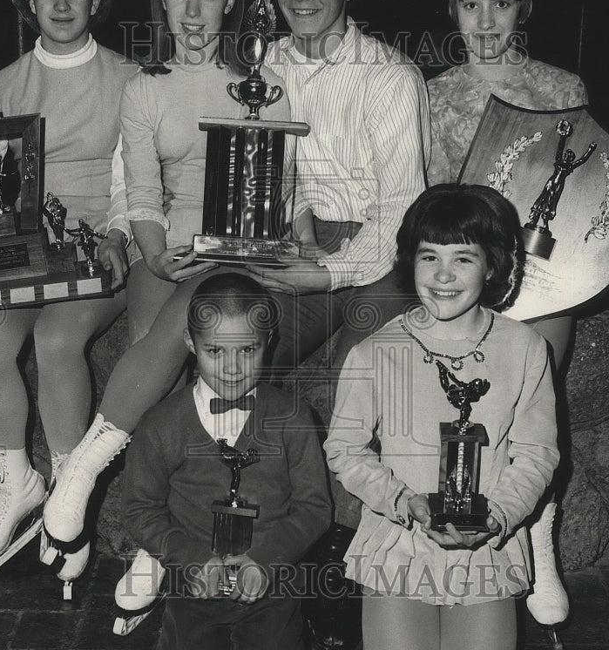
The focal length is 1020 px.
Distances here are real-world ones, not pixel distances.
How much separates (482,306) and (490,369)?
0.25m

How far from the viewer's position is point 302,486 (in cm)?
277

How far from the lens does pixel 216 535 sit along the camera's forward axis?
2.69 meters

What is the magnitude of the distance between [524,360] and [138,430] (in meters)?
1.09

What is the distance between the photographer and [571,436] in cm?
357

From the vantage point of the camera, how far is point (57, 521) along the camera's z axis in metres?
3.04

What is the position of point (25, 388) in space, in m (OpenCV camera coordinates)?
(-0.94, 0.21, 3.40)

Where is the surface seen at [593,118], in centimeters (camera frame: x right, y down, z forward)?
(89, -64, 314)

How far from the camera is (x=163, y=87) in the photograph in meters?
3.17

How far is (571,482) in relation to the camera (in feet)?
11.7

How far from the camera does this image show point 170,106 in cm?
317

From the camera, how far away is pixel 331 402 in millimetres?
3383

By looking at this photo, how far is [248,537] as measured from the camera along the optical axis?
2704 millimetres

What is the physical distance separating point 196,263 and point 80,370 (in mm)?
560

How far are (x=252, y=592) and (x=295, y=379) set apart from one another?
0.87 meters

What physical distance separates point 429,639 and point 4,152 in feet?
6.42

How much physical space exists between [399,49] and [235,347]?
50.9 inches

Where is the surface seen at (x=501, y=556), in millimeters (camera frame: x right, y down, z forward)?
(541, 635, 2808)

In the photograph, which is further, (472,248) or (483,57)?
(483,57)
